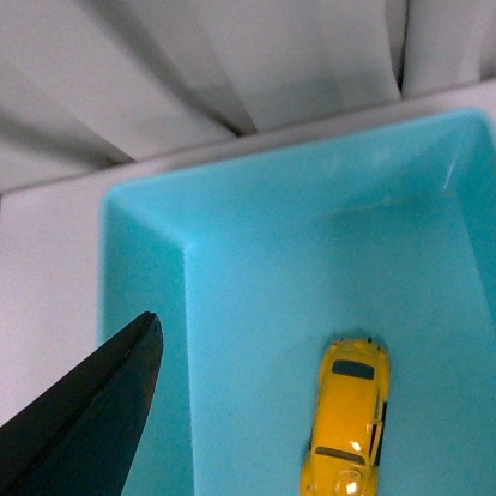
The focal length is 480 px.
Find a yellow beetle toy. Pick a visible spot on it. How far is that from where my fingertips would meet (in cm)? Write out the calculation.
Where the fingertips would meet: at (345, 316), depth ≈ 10.2 cm
Yellow beetle toy: at (351, 415), depth ≈ 28.6 cm
Ahead = object depth − fingertip depth = 28.6 − 10.2 = 18.4 cm
Right of the fingertips ≈ 2.0 cm
Down from the fingertips ≈ 9.8 cm
Total distance = √(ahead² + right² + down²) = √(18.4² + 2.0² + 9.8²) = 20.9 cm
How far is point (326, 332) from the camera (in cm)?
35.0
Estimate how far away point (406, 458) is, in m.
0.31
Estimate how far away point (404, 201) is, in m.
0.37
